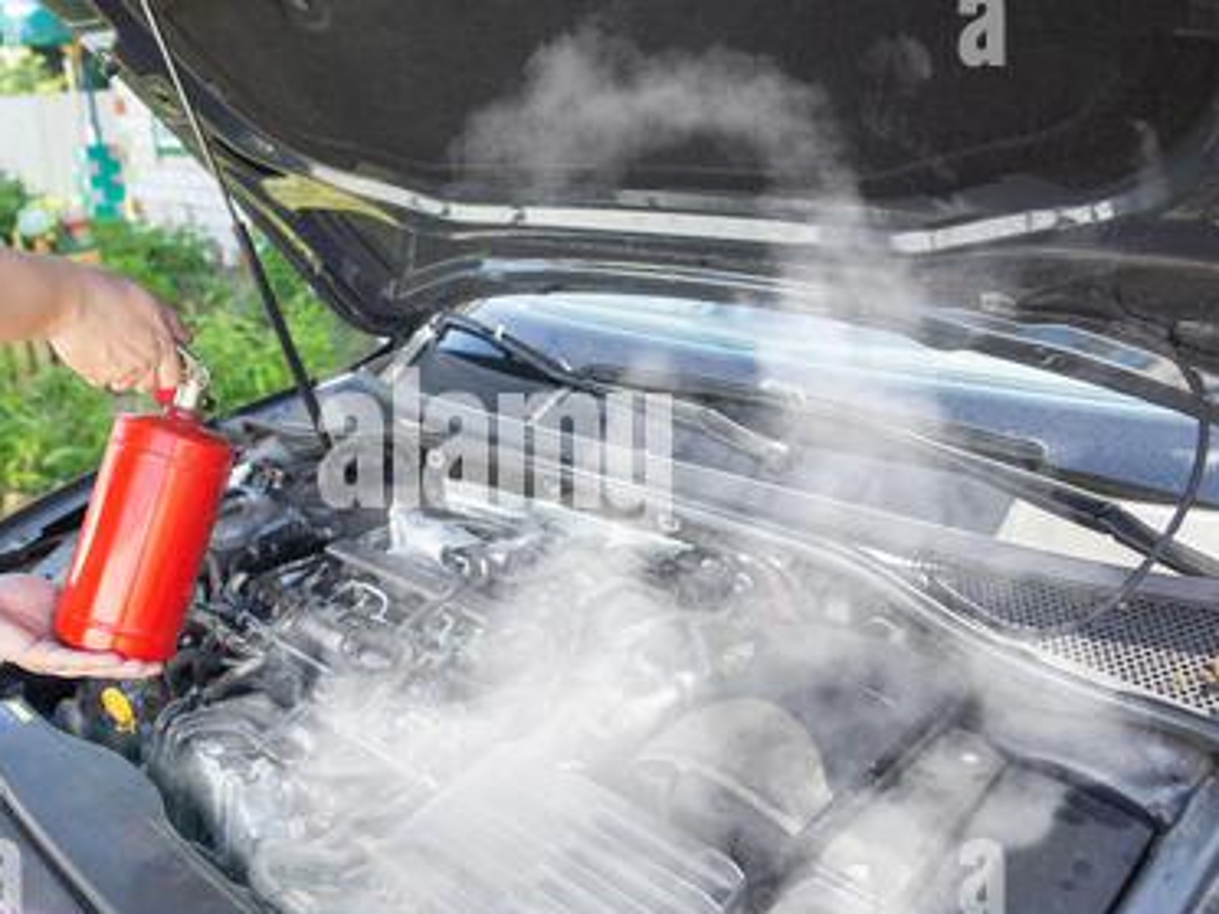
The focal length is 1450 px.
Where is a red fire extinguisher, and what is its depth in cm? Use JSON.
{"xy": [145, 529], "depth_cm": 147.6}
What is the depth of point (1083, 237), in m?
1.325
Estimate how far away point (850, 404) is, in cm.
171.3
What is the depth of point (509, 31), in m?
1.479
